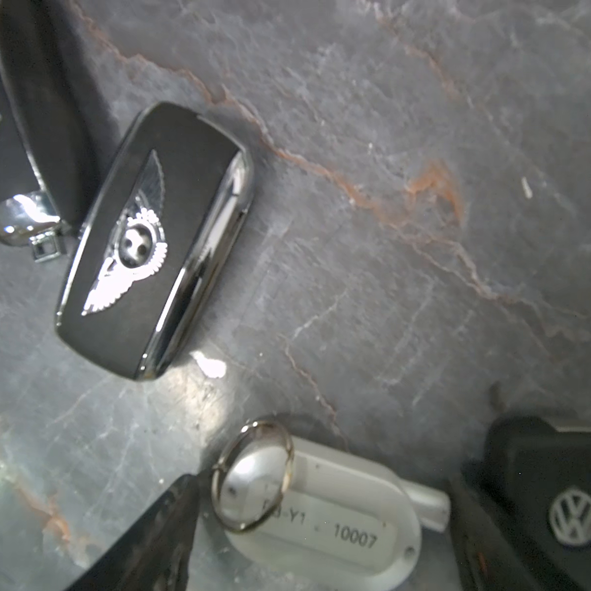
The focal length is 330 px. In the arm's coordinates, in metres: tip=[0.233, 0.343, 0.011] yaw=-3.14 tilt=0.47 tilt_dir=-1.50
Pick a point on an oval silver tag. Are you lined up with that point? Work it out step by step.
Oval silver tag: at (337, 532)
Spot straight below the gripper: (325, 482)
Error right in the picture ≈ 0.003 m
Error up in the picture ≈ -0.005 m
Picture right, in the arm's axes = (cos(yaw), sin(yaw)) = (cos(-3.14), sin(-3.14)) = (-1.000, -0.002)
Picture up, in the arm's axes = (-sin(yaw), cos(yaw)) = (0.002, -1.000)
Move = error right × picture right + error up × picture up = 0.003 × (-1.000, -0.002) + (-0.005) × (0.002, -1.000) = (-0.003, 0.005) m
Target = tip + move = (0.233, 0.343) + (-0.003, 0.005) = (0.230, 0.348) m
Length of the move = √((-0.003)² + 0.005²) = 0.006 m
Lined up (within 0.02 m)? 0.006 < 0.02, so yes
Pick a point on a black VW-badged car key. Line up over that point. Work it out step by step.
Black VW-badged car key: at (567, 501)
Spot straight below the gripper: (325, 482)
Error right in the picture ≈ 0.058 m
Error up in the picture ≈ 0.005 m, after correcting for the viewing angle (in raw pixels, the point is below the landing spot)
Picture right, in the arm's axes = (cos(yaw), sin(yaw)) = (cos(-3.14), sin(-3.14)) = (-1.000, -0.002)
Picture up, in the arm's axes = (-sin(yaw), cos(yaw)) = (0.002, -1.000)
Move = error right × picture right + error up × picture up = 0.058 × (-1.000, -0.002) + 0.005 × (0.002, -1.000) = (-0.058, -0.005) m
Target = tip + move = (0.233, 0.343) + (-0.058, -0.005) = (0.175, 0.338) m
Length of the move = √((-0.058)² + (-0.005)²) = 0.058 m
Lined up before moving (within 0.02 m)? 0.058 ≥ 0.02, so no
